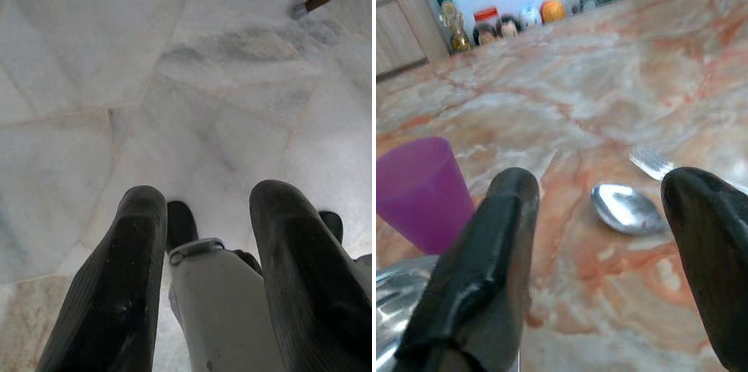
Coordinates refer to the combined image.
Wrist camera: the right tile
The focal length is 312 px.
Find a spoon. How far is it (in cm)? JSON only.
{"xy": [625, 208], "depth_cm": 22.9}
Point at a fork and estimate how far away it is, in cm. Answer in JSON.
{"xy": [653, 163], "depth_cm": 28.1}
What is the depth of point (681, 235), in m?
0.09
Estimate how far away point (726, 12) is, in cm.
54.2
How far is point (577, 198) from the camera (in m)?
0.27
